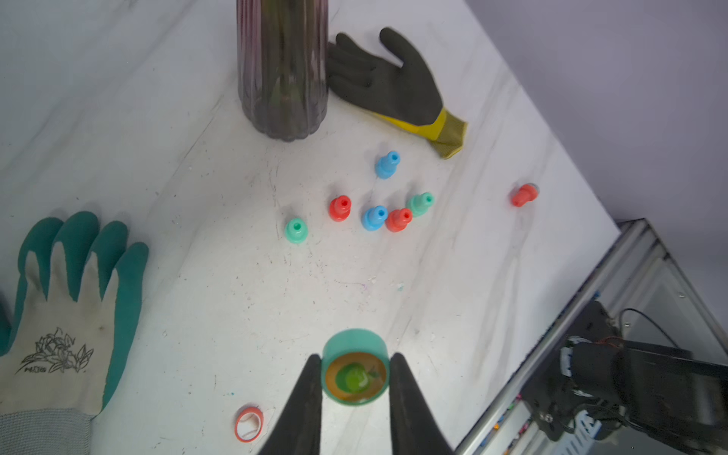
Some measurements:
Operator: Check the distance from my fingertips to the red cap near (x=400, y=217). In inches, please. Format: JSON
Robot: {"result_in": 9.0}
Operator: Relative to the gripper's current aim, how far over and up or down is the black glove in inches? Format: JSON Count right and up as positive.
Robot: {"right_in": 2.3, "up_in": 3.2}
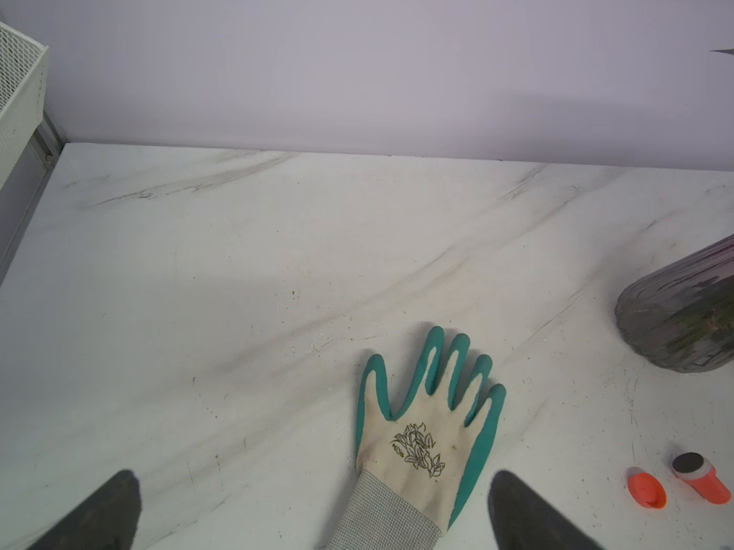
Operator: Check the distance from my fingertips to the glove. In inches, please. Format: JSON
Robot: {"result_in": 9.4}
